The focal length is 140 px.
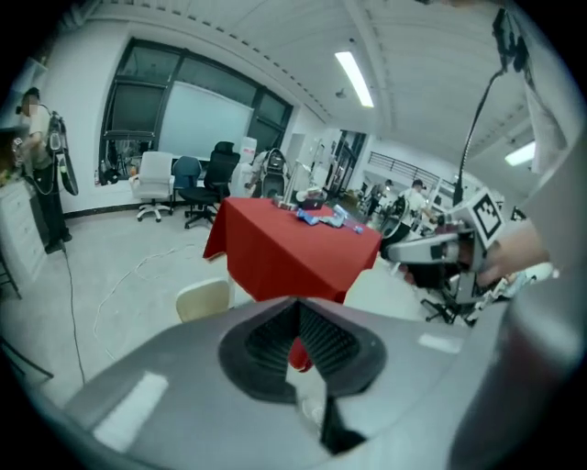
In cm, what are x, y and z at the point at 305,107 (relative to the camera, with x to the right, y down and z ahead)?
(28.6, -307.7, 285.7)

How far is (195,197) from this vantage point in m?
1.37

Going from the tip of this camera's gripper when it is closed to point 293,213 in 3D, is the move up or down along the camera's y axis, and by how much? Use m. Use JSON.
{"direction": "up", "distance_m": 0.127}

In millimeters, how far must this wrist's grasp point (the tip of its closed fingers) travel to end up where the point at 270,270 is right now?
313

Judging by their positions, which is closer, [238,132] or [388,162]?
[238,132]

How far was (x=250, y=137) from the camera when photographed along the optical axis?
2.60 metres

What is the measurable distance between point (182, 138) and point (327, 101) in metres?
3.31

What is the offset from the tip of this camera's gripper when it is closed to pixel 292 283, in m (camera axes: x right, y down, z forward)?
(-0.015, 0.092, 0.241)

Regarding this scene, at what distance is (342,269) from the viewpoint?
353 mm

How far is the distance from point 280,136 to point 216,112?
165.9cm

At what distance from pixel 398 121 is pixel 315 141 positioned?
205.8cm

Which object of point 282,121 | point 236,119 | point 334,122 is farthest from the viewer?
point 334,122

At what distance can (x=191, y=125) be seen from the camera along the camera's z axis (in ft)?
5.48

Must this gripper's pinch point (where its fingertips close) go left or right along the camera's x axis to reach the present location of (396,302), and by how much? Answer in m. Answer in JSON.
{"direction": "right", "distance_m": 1.332}

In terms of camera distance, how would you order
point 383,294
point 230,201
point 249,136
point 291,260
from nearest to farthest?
point 291,260, point 230,201, point 383,294, point 249,136

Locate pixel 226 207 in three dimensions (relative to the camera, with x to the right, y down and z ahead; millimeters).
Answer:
(-295, -88, 556)

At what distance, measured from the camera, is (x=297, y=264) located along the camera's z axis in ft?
1.09

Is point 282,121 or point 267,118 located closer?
point 267,118

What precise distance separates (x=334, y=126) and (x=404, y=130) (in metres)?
1.98

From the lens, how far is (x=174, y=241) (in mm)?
1211

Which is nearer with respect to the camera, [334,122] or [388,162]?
[334,122]

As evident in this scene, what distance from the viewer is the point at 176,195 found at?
5.971 feet

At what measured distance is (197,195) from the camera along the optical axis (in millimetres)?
1422

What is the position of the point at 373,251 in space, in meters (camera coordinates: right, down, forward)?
(0.374, 0.108, 0.597)

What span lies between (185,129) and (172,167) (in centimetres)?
71.7

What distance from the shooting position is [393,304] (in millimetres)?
1398

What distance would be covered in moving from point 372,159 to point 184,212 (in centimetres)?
890.6
